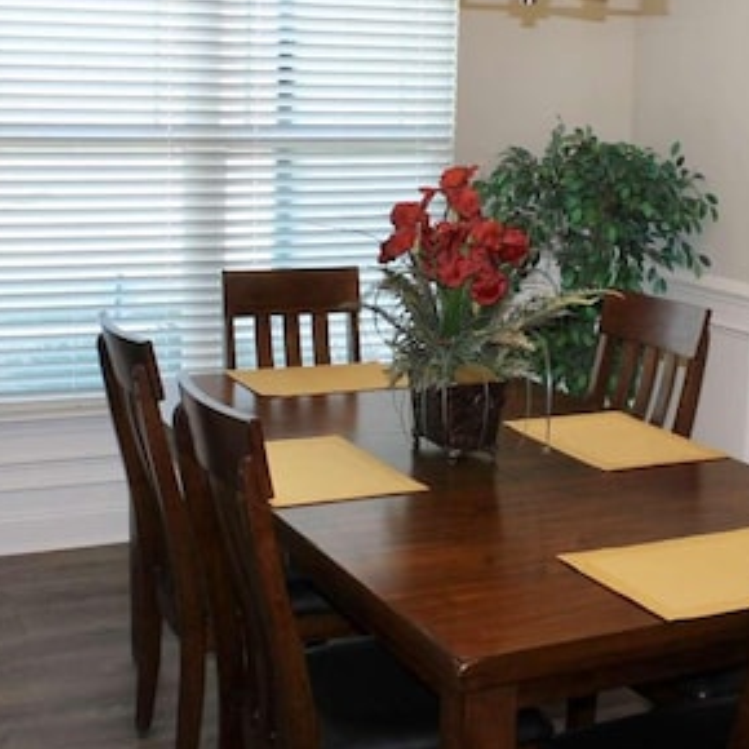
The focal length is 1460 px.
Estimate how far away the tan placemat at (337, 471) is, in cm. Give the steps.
Edges: (271, 504), (427, 487)
Real span ≈ 30.9 cm
Span in the image = √((427 - 271)² + (504 - 487)²) = 157 px
Distance = focal length · real span / span in the image = 1460 · 30.9 / 157 = 287.4 cm
